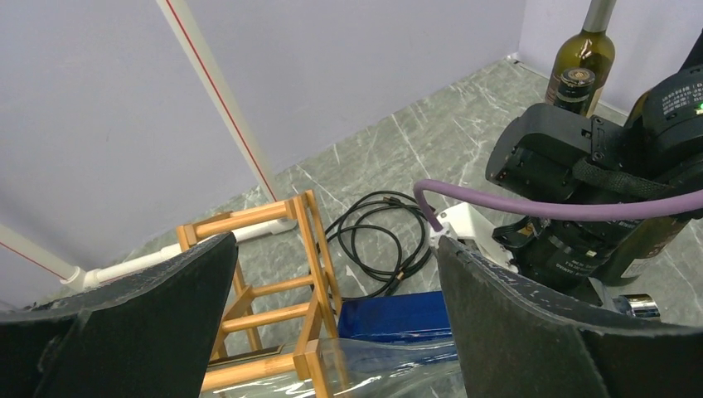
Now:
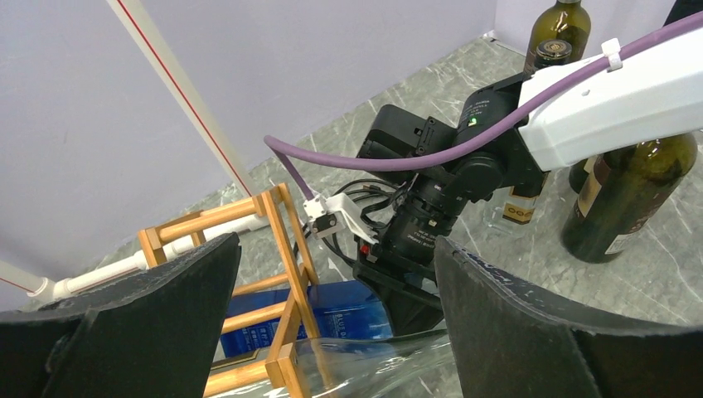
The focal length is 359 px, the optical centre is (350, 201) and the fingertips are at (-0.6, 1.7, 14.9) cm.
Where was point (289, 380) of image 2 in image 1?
[314, 373]
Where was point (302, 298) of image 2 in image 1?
[324, 299]
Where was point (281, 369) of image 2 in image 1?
[307, 362]
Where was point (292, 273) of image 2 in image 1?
[317, 275]
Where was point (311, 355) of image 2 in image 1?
[331, 353]
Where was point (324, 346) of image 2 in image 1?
[343, 346]
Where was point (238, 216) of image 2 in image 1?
[267, 219]
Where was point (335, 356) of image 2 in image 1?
[352, 356]
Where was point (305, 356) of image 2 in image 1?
[327, 353]
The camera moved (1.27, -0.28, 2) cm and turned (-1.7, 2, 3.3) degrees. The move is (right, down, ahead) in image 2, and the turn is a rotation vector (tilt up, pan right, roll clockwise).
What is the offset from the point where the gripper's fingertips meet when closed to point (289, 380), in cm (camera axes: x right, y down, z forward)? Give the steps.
Same point in image 1: (314, 373)
Lens distortion: small
Without the rotation = (314, 373) rotated by (1.7, -2, -3.3) degrees = (311, 363)
Shift in x = 311 - 289 = 22 px
Pixels from centre = 311 - 350 = -39 px
Depth = (focal length * move right - pixels from centre * move ahead) / shift = (359 * 1.27 - (-39) * 2) / 22 = (455.93 - (-78)) / 22 = 533.93 / 22 = 24.3 cm
Right of the camera = (x - centre x) * depth / focal length = (289 - 350) * 24.3 / 359 = -4.1 cm
Down from the camera = (y - centre y) * depth / focal length = (380 - 201) * 24.3 / 359 = 12.1 cm
Offset = (right, down, depth) - fingertips = (-4.1, 12.1, 24.3) - (-0.6, 1.7, 14.9) = (-3.5, 10.4, 9.4) cm
Between the fingers? no
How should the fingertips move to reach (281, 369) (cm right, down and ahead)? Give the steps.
Same point in image 1: (307, 362)
Lens distortion: small
Without the rotation = (307, 362) rotated by (1.7, -2, -3.3) degrees = (304, 353)
Shift in x = 304 - 281 = 23 px
Pixels from centre = 304 - 350 = -46 px
Depth = (focal length * move right - pixels from centre * move ahead) / shift = (359 * 1.27 - (-46) * 2) / 23 = (455.93 - (-92)) / 23 = 547.93 / 23 = 23.8 cm
Right of the camera = (x - centre x) * depth / focal length = (281 - 350) * 23.8 / 359 = -4.6 cm
Down from the camera = (y - centre y) * depth / focal length = (369 - 201) * 23.8 / 359 = 11.1 cm
Offset = (right, down, depth) - fingertips = (-4.6, 11.1, 23.8) - (-0.6, 1.7, 14.9) = (-4.0, 9.4, 8.9) cm
Between the fingers? no
